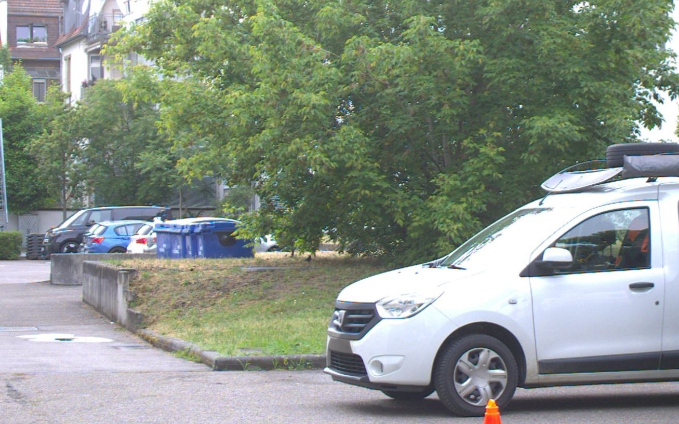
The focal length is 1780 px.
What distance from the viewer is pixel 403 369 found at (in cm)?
1281

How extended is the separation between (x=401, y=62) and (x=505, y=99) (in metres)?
2.39

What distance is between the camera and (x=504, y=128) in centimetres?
2424

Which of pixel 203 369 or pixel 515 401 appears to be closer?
pixel 515 401

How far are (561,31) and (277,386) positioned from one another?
425 inches

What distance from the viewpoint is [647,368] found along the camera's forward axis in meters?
13.1

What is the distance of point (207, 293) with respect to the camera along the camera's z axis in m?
24.8

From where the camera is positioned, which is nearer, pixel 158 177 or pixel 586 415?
pixel 586 415

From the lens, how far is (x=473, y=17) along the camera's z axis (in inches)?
959

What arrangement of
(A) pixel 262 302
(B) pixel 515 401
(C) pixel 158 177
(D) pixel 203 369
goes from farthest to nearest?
(C) pixel 158 177
(A) pixel 262 302
(D) pixel 203 369
(B) pixel 515 401

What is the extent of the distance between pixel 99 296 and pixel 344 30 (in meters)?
8.24

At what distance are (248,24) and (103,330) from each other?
5730 mm

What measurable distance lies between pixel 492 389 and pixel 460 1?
1150 cm

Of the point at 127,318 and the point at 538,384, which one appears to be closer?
the point at 538,384

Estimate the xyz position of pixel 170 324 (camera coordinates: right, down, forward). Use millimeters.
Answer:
(-2272, 1494, 23911)

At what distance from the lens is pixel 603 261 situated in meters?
14.7

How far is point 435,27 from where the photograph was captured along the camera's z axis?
75.0 feet

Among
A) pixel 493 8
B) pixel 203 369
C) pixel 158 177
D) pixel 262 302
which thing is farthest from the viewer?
pixel 158 177

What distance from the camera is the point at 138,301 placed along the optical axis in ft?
82.7

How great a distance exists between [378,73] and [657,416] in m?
11.3

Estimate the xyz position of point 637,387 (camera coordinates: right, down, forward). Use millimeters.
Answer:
(2206, 1291, 13197)

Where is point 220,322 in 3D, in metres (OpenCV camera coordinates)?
(-1.56, 1.44, 23.28)

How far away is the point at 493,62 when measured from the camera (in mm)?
23039
